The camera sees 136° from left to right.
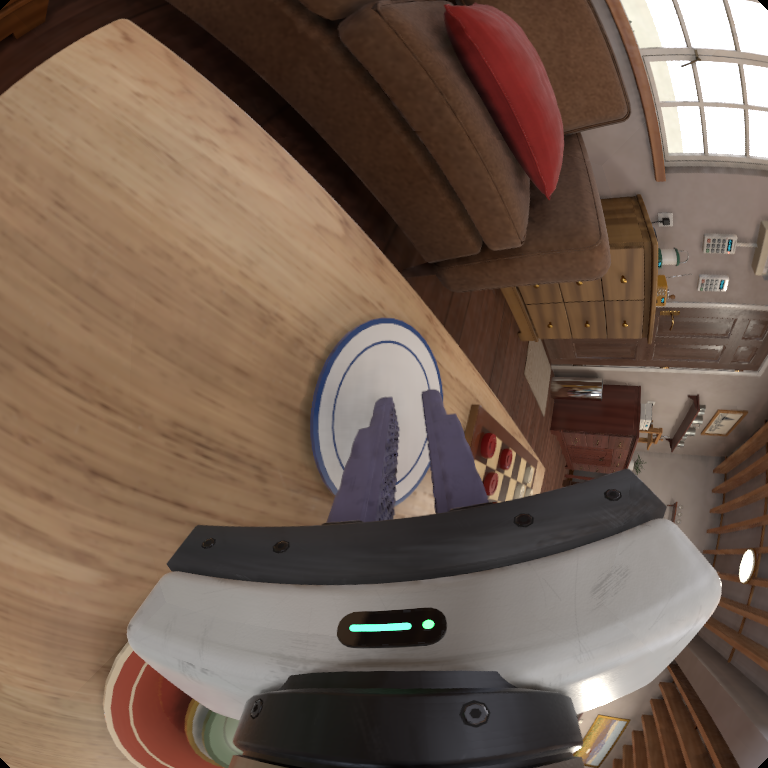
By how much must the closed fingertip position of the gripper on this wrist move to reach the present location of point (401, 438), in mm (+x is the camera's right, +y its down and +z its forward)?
(-3, 26, 46)

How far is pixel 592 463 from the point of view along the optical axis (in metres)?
3.194

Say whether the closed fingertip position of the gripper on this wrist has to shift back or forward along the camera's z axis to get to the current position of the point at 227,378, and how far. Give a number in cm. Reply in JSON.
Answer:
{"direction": "back", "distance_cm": 5.4}

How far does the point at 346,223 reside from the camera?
21.0 cm

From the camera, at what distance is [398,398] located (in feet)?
0.814

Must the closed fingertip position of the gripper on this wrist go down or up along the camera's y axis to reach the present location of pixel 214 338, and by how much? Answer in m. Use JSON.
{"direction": "up", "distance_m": 0.040}

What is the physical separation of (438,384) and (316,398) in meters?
0.133

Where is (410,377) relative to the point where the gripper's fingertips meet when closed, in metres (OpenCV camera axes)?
(0.004, -0.022, 0.051)

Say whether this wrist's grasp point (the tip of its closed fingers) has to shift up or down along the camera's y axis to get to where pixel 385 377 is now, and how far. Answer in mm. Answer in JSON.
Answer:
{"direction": "up", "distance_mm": 22}

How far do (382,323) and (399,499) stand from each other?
0.136 m

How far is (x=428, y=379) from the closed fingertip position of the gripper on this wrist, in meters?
0.072

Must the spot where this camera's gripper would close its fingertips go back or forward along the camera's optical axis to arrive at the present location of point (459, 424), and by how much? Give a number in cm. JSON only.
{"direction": "back", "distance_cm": 6.3}

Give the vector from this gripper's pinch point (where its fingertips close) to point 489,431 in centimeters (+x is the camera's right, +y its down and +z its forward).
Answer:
(11.4, 4.2, 17.6)

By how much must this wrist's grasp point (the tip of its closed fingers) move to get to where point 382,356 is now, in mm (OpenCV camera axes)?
(-18, -37, 24)

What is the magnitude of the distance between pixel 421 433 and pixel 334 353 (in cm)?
11.8

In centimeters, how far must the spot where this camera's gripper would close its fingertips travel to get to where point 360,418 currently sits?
3.5

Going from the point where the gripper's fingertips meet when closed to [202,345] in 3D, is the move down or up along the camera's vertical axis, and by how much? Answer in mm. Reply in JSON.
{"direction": "up", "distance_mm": 36}

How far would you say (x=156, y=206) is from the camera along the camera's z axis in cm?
11.4

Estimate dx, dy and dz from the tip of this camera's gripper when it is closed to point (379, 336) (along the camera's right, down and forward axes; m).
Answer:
(-0.020, -0.050, 0.016)

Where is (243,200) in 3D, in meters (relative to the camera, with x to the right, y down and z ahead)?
(-0.079, -0.103, 0.150)
